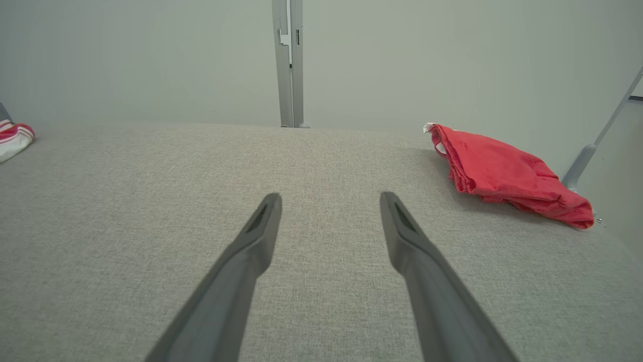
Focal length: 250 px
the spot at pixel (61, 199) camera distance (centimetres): 25.6
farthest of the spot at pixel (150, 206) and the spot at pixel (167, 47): spot at pixel (167, 47)
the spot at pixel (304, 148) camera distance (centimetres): 35.9
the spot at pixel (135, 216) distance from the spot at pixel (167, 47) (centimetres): 53.3
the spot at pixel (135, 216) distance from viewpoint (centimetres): 23.9
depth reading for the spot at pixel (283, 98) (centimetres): 64.0
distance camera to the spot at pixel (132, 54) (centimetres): 59.7
